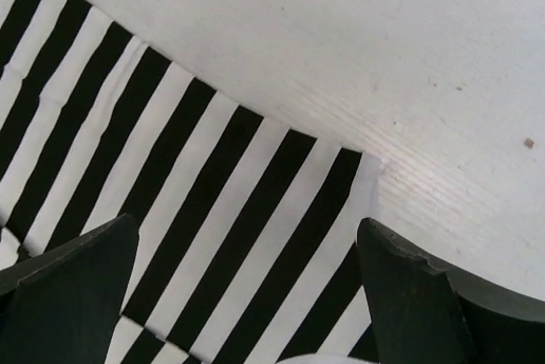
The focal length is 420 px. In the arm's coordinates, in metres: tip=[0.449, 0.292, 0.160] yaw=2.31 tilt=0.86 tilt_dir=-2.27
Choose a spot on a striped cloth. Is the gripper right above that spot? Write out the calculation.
Striped cloth: pixel (64, 127)
Spot straight below the gripper: (284, 198)
Gap right in the picture ~ -0.167 m
Gap up in the picture ~ 0.050 m
Picture right, in the arm's axes = (cos(yaw), sin(yaw)) = (cos(2.31), sin(2.31)) = (-0.674, 0.739)
Picture up, in the arm's axes = (-sin(yaw), cos(yaw)) = (-0.739, -0.674)
Move = gap right * picture right + gap up * picture up = -0.167 * (-0.674, 0.739) + 0.050 * (-0.739, -0.674) = (0.076, -0.157) m
New position = tip + move = (0.449, 0.292) + (0.076, -0.157) = (0.525, 0.135) m
Distance to move = sqrt(0.076**2 + (-0.157)**2) = 0.174 m
Lined up (within 0.02 m)? 0.174 >= 0.02, so no
